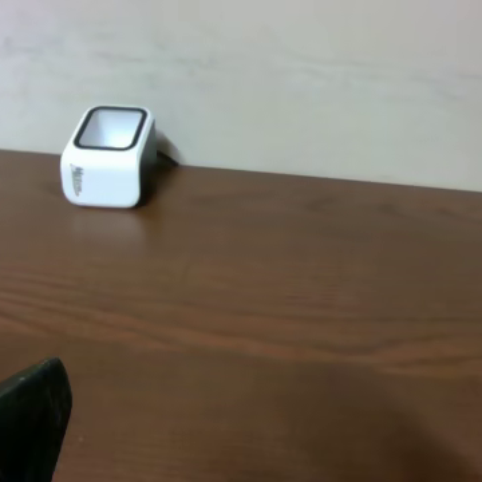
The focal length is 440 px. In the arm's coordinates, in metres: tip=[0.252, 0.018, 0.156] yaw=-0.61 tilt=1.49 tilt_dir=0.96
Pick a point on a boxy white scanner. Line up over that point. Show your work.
Boxy white scanner: at (107, 161)
Spot straight below the gripper: below the picture
Offset right in the picture ≈ -0.192 m
Offset up in the picture ≈ 0.392 m
Picture right, in the arm's axes = (cos(yaw), sin(yaw)) = (cos(-0.61), sin(-0.61)) = (0.820, -0.573)
Picture up, in the arm's axes = (-sin(yaw), cos(yaw)) = (0.573, 0.820)
Move = offset right × picture right + offset up × picture up = -0.192 × (0.820, -0.573) + 0.392 × (0.573, 0.820) = (0.067, 0.431) m
New position = tip + move = (0.252, 0.018) + (0.067, 0.431) = (0.319, 0.449) m
Length of the move = √(0.067² + 0.431²) = 0.436 m
Lined up before moving (within 0.02 m)? 0.436 ≥ 0.02, so no
